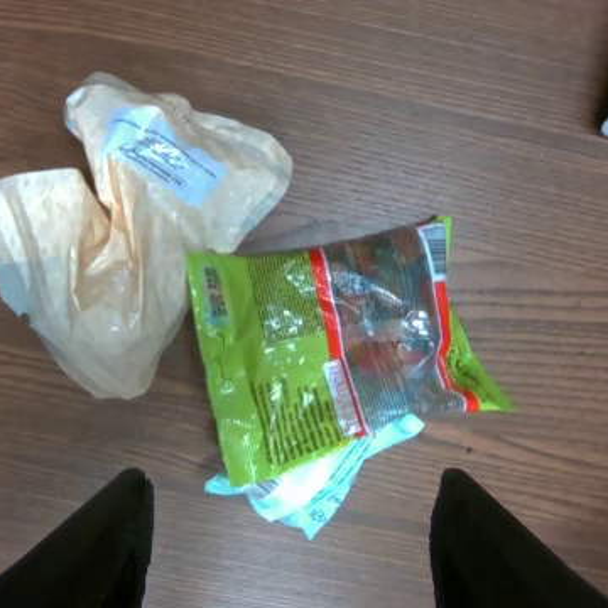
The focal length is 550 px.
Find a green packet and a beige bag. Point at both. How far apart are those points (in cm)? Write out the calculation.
Green packet: at (338, 353), depth ≈ 34.1 cm
Beige bag: at (191, 171), depth ≈ 31.5 cm
Offset across the image ≈ 13.8 cm
Depth offset = 34.1 - 31.5 = 2.6 cm
Straight-line distance = √(offset across the image² + depth offset²) = √(13.8² + 2.6²) = 14.0 cm
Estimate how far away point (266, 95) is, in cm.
36.3
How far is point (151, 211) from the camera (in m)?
0.316
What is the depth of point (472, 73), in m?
0.372
